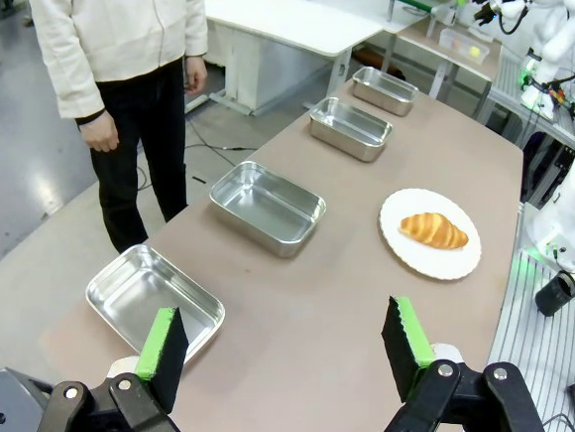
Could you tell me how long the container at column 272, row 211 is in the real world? About 7.4 inches.
